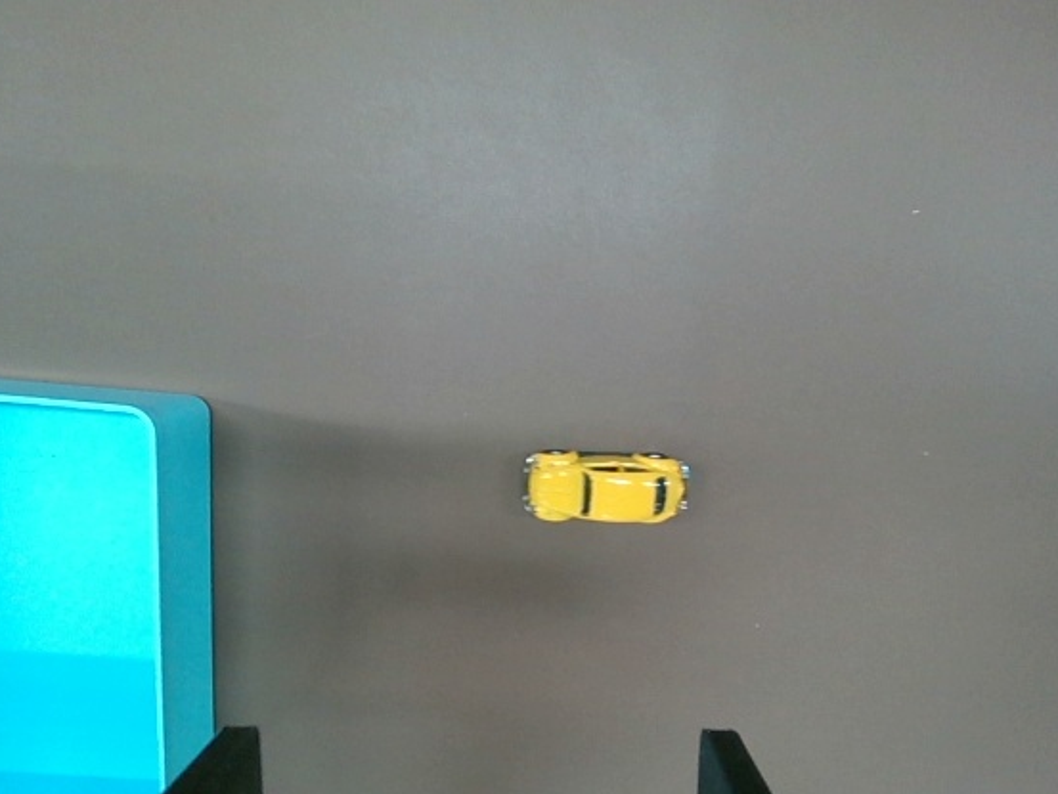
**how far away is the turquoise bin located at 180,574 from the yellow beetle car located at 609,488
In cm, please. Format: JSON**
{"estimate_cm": 27.1}

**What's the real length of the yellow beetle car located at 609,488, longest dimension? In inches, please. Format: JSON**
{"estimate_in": 4.1}

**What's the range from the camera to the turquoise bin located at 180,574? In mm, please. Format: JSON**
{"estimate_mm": 459}

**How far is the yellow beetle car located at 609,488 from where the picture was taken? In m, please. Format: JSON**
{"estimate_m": 0.455}

